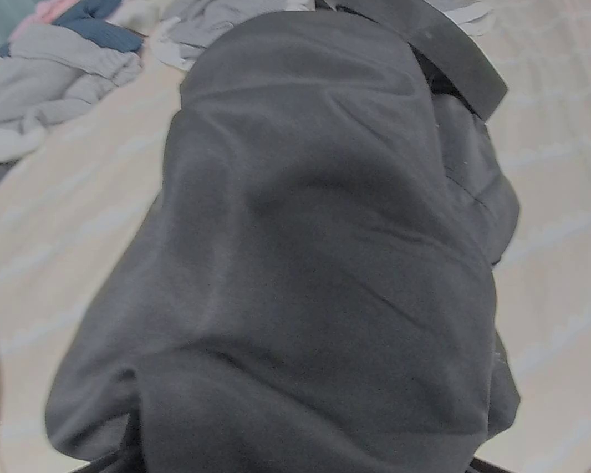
1. Give the range difference of the spot at (511, 181) relative to the spot at (470, 158).
4.8 cm.
2. Now find how far the spot at (461, 105) is from the spot at (488, 150).
4.5 cm.
3. Between the spot at (461, 105) and the spot at (181, 70), what's closest to the camera?
The spot at (461, 105).
4. Estimate depth: the spot at (55, 220).
22.8 cm.
5. What distance separates the spot at (488, 150) from the camera?
19.1 cm.
6. Less than 10 cm between the lens and the spot at (468, 157)? (Y/N)
N.
7. How far off is the spot at (511, 181) from the spot at (181, 70)?
36.5 cm.
